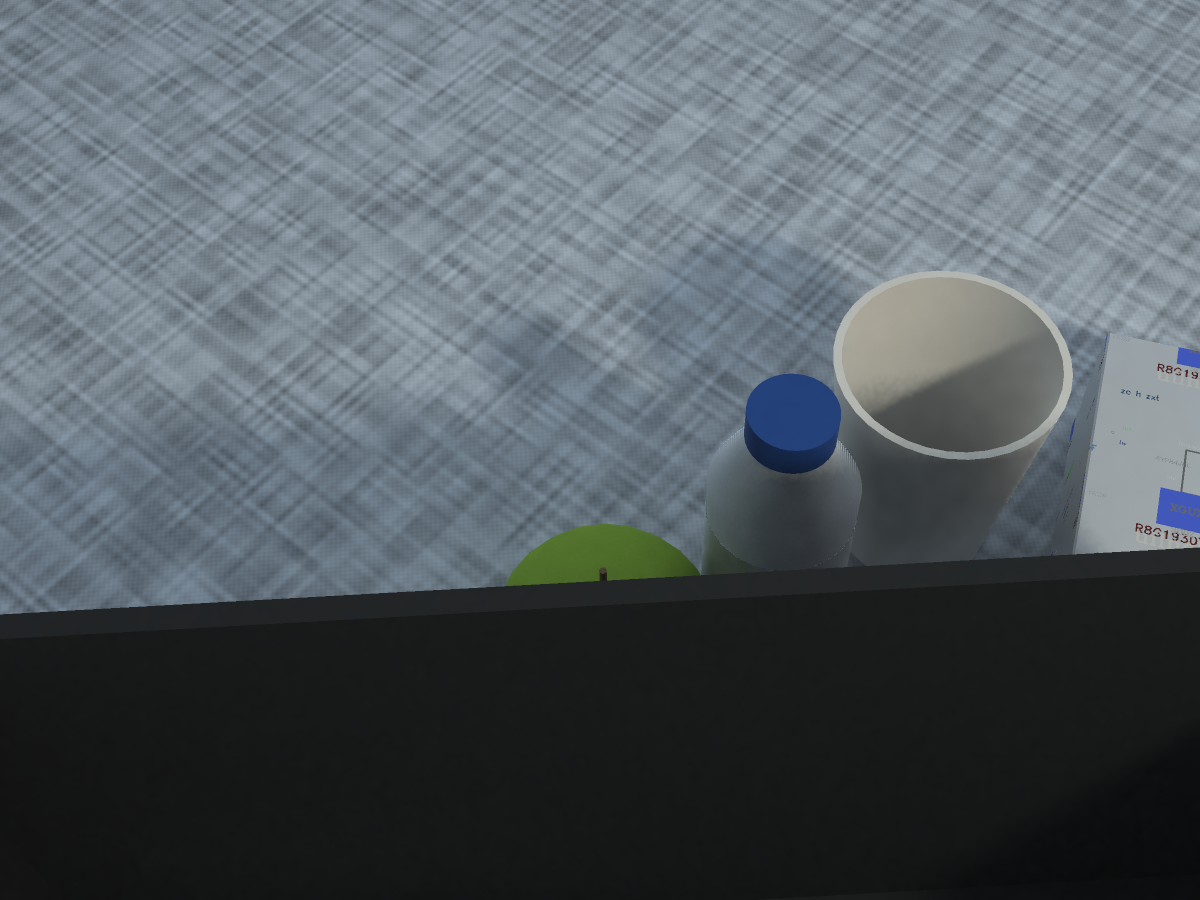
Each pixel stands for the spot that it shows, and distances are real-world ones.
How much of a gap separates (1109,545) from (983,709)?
151 mm

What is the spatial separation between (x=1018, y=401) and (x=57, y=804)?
1.176 ft

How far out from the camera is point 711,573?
1.875 ft

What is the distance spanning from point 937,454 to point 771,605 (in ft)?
0.574

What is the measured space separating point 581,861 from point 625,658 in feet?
0.467

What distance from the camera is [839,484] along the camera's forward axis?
526 millimetres

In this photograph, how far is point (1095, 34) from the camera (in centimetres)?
80.2

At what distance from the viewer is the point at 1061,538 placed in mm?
608

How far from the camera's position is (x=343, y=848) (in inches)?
19.60

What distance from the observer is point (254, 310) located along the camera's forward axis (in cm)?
71.5

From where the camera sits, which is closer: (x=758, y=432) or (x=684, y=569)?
(x=758, y=432)

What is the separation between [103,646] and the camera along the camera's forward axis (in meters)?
0.382

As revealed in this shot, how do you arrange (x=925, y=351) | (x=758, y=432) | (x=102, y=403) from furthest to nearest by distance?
(x=102, y=403), (x=925, y=351), (x=758, y=432)

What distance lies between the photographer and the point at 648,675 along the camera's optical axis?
410 mm

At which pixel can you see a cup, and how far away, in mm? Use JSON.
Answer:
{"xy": [946, 396], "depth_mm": 625}

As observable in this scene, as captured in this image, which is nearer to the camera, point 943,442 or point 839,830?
point 839,830

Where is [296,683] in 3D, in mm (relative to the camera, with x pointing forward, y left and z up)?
(403, 76, -58)

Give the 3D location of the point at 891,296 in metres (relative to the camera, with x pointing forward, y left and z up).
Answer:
(0.582, -0.105, 0.055)
